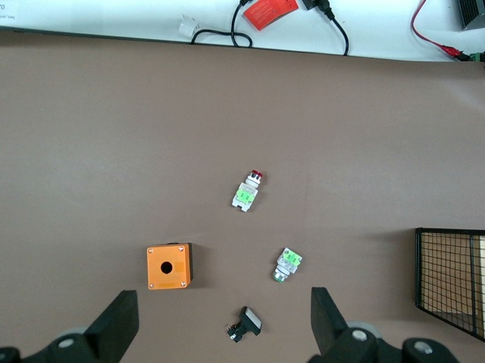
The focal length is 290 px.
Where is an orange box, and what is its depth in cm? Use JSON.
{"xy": [169, 261], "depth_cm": 53.8}
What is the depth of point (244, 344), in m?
0.58
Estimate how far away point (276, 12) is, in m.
0.64
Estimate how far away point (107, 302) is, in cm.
59.4
